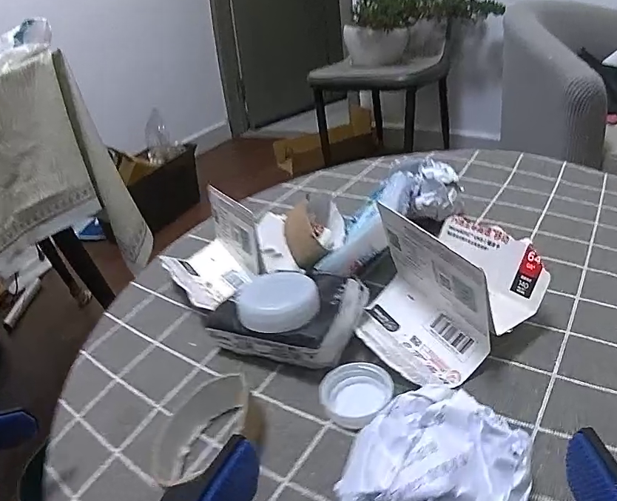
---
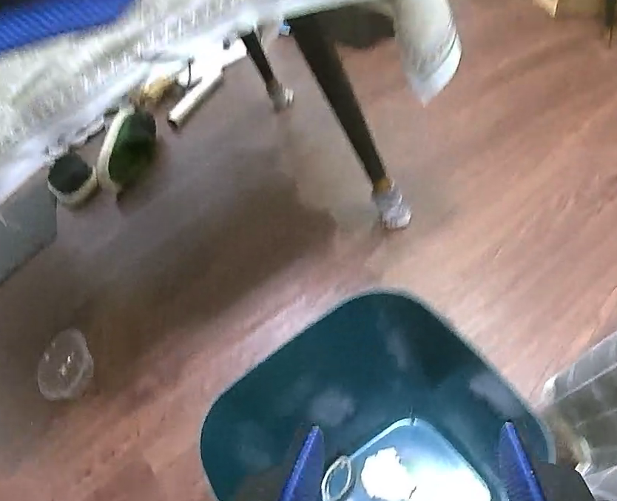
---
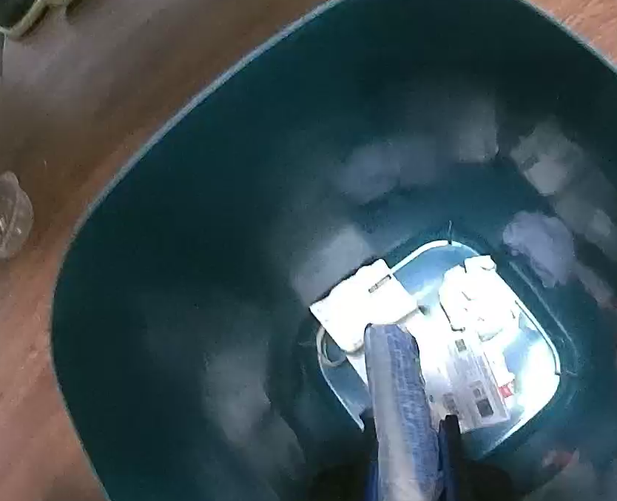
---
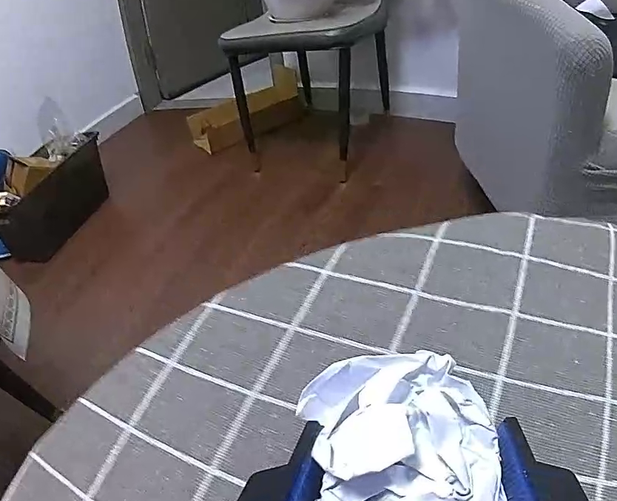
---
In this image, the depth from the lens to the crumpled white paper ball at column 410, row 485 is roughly 0.09 meters.
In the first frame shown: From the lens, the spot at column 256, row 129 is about 2.61 meters away.
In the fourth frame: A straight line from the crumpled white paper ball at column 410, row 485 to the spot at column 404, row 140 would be 1.43 meters long.
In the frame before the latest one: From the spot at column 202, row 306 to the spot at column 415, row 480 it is 0.18 meters.
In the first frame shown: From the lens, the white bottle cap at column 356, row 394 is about 0.19 meters away.
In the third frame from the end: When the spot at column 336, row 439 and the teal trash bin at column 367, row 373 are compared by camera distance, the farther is the spot at column 336, row 439.
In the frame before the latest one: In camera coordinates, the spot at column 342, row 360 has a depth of 0.39 meters.
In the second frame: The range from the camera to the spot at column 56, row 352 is 0.79 meters.
